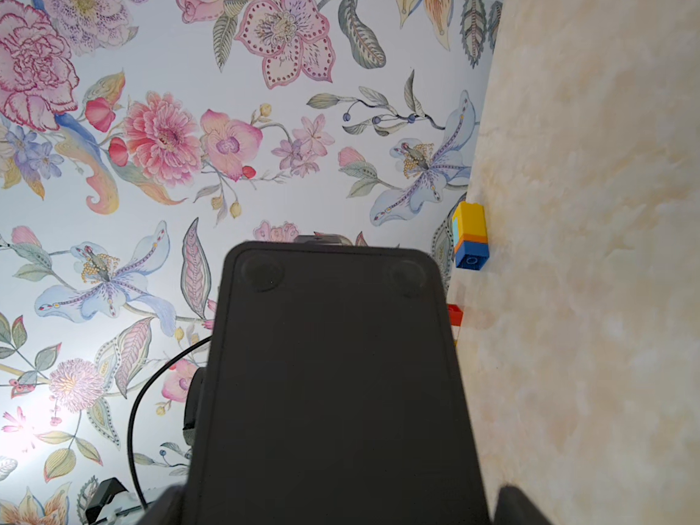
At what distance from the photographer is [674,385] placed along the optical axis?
8.96 inches

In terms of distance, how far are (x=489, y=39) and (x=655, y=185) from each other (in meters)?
0.46

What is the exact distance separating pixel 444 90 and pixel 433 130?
0.06 meters

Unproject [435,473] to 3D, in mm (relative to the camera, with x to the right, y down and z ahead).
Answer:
(18, 43, 87)

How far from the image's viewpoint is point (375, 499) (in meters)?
0.08

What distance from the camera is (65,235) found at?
0.67 meters

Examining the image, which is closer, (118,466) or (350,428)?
(350,428)

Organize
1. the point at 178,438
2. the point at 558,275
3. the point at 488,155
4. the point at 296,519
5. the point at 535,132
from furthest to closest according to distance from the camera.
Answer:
the point at 178,438 → the point at 488,155 → the point at 535,132 → the point at 558,275 → the point at 296,519

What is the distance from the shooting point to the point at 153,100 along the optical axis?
0.64 metres

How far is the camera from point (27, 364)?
2.316 feet

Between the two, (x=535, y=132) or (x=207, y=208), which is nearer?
(x=535, y=132)

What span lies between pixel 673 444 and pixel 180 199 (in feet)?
2.18

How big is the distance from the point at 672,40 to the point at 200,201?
606mm

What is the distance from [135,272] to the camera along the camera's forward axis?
0.69 metres

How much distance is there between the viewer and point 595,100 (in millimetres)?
334

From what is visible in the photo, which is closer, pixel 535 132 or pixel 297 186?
pixel 535 132

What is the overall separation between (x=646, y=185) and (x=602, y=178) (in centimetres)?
4.5

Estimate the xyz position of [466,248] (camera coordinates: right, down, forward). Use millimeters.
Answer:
(141, -15, 498)

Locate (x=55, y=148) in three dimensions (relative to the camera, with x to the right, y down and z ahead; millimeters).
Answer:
(-457, -163, 642)

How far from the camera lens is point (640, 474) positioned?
0.24 metres

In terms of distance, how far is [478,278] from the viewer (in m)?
0.52

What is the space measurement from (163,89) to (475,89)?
48.1 centimetres

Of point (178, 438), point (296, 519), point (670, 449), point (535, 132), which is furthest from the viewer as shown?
point (178, 438)
